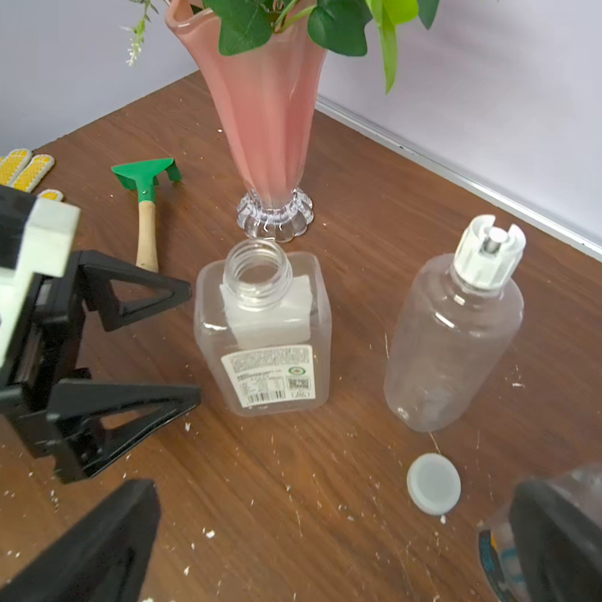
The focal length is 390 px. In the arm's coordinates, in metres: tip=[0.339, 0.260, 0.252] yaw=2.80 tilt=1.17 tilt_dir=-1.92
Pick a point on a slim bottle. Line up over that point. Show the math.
Slim bottle: pixel (460, 319)
Where the gripper would land: (307, 586)
Gap right in the picture ~ 0.088 m
Gap up in the picture ~ 0.114 m
Picture right, in the arm's axes = (cos(yaw), sin(yaw)) = (cos(2.80), sin(2.80)) = (-0.942, 0.335)
Picture up, in the arm's axes = (-sin(yaw), cos(yaw)) = (-0.335, -0.942)
Move = gap right * picture right + gap up * picture up = 0.088 * (-0.942, 0.335) + 0.114 * (-0.335, -0.942) = (-0.121, -0.078) m
Goal = tip + move = (0.339, 0.260) + (-0.121, -0.078) = (0.218, 0.182) m
Distance to move = sqrt((-0.121)**2 + (-0.078)**2) = 0.144 m
Lined up to begin with (within 0.02 m)? 0.144 >= 0.02, so no
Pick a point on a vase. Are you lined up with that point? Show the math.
Vase: pixel (261, 83)
Where the gripper would land: (307, 586)
Gap right in the picture ~ -0.047 m
Gap up in the picture ~ 0.284 m
Picture right, in the arm's axes = (cos(yaw), sin(yaw)) = (cos(2.80), sin(2.80)) = (-0.942, 0.335)
Picture up, in the arm's axes = (-sin(yaw), cos(yaw)) = (-0.335, -0.942)
Move = gap right * picture right + gap up * picture up = -0.047 * (-0.942, 0.335) + 0.284 * (-0.335, -0.942) = (-0.051, -0.283) m
Goal = tip + move = (0.339, 0.260) + (-0.051, -0.283) = (0.288, -0.023) m
Distance to move = sqrt((-0.051)**2 + (-0.283)**2) = 0.288 m
Lined up (within 0.02 m)? 0.288 >= 0.02, so no
